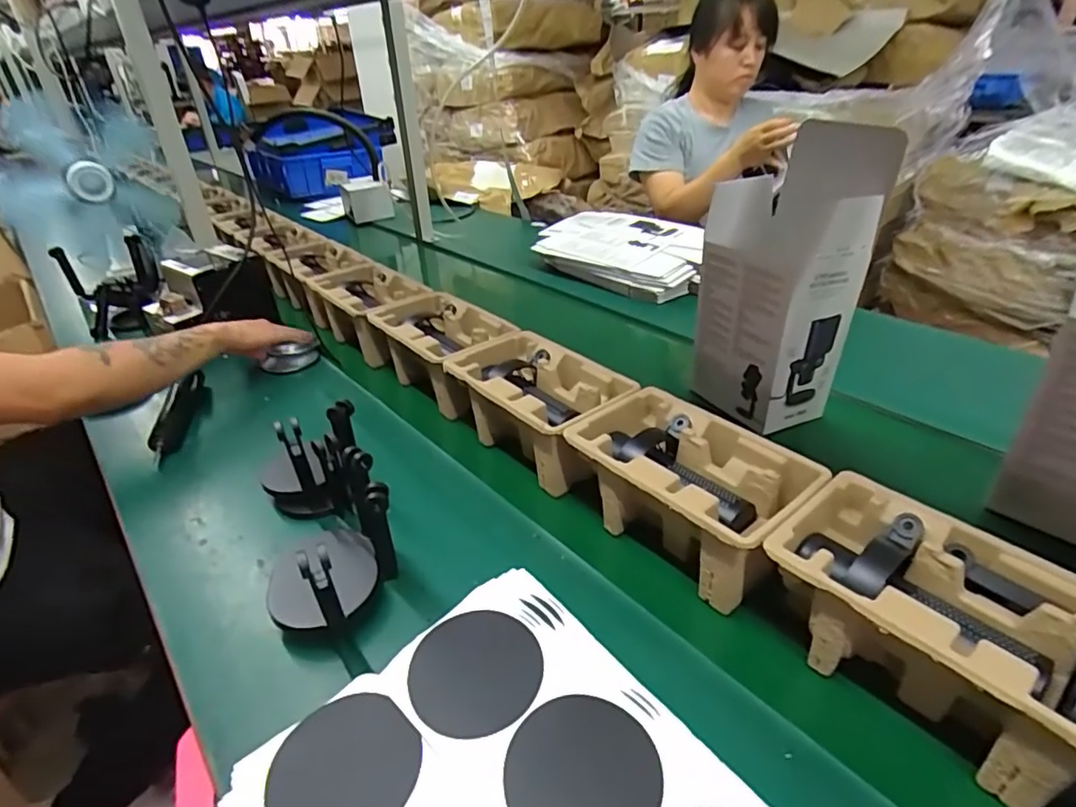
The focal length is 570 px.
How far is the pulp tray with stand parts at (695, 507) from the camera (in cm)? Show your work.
Edges: (564, 430), (772, 566)
Real span ≈ 26.1 cm
Span in the image = √((772 − 564)² + (566 − 430)²) = 249 px
Depth = focal length × real span / span in the image = 570 × 26.1 / 249 = 59.7 cm
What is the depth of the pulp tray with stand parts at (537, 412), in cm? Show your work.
Edges: (444, 364), (638, 388)
Real span ≈ 25.7 cm
Span in the image = √((638 − 444)² + (388 − 364)²) = 195 px
Depth = focal length × real span / span in the image = 570 × 25.7 / 195 = 75.1 cm
